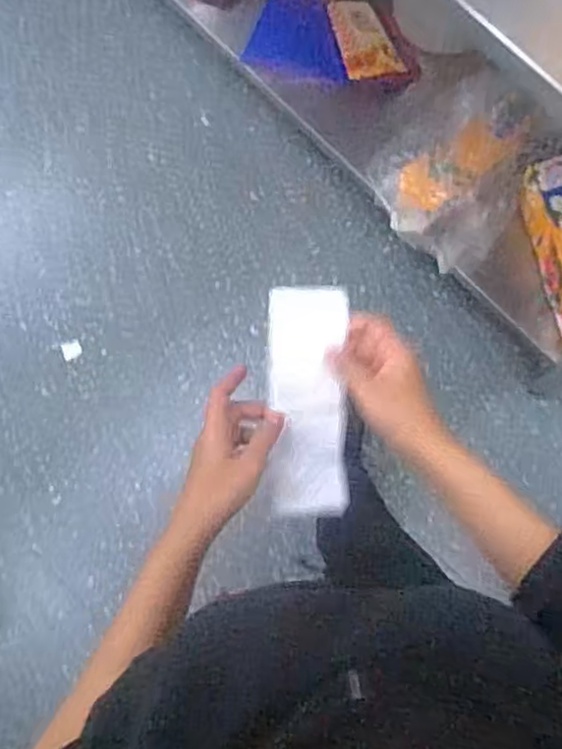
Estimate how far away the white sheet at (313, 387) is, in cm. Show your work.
Edges: (307, 286), (307, 515)
Physical span ≈ 19.3 cm
Span in pixels = 515 - 286 = 229 px
Focal length ≈ 670 px
Distance from the camera = focal length × physical span / span in pixels = 670 × 19.3 / 229 = 56.5 cm
